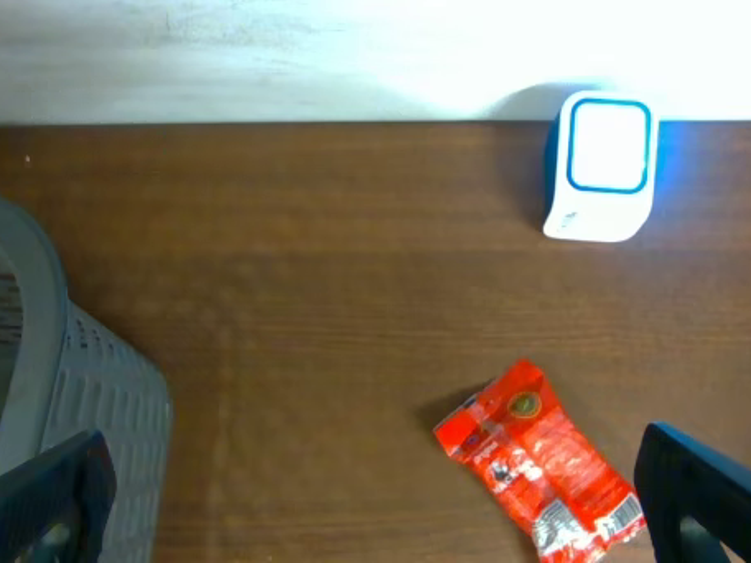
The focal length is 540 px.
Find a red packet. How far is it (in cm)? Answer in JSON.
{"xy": [511, 437], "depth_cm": 45.4}
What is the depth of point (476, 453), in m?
0.45
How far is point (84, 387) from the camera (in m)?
0.30
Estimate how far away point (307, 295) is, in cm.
53.2
